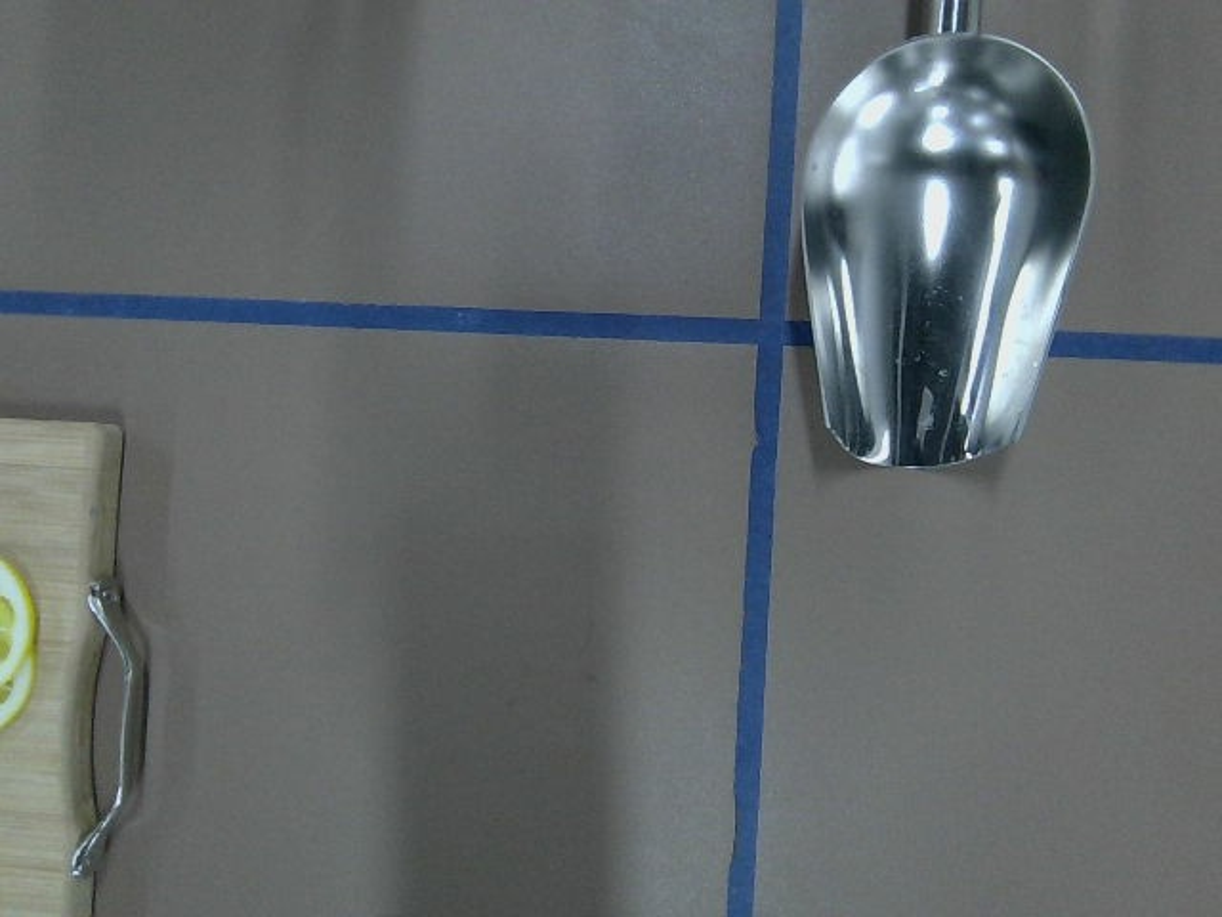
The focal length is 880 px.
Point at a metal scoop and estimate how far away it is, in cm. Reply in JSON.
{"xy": [949, 247], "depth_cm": 31.0}
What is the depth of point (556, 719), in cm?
34.7
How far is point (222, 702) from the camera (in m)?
0.358
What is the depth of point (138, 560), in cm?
36.2
